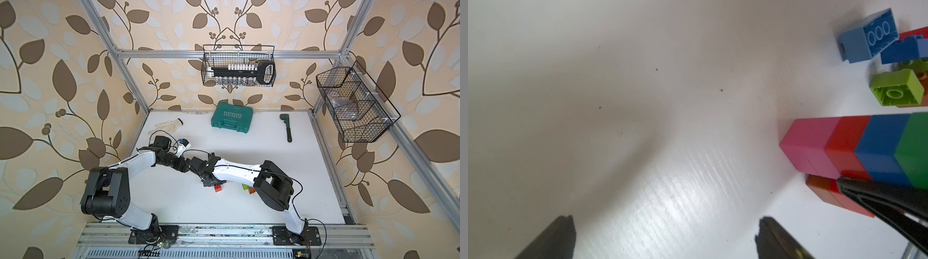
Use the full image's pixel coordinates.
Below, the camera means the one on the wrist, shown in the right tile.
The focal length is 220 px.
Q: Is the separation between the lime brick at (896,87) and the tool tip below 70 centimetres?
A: yes
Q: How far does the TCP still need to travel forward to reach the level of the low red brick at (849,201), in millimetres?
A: 55 millimetres
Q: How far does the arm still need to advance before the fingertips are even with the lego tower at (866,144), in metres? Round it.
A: 0.05 metres
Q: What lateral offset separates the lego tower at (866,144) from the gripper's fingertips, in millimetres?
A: right by 125 millimetres
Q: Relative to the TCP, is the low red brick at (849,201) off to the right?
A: yes
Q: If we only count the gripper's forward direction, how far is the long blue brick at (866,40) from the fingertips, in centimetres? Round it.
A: 15 centimetres
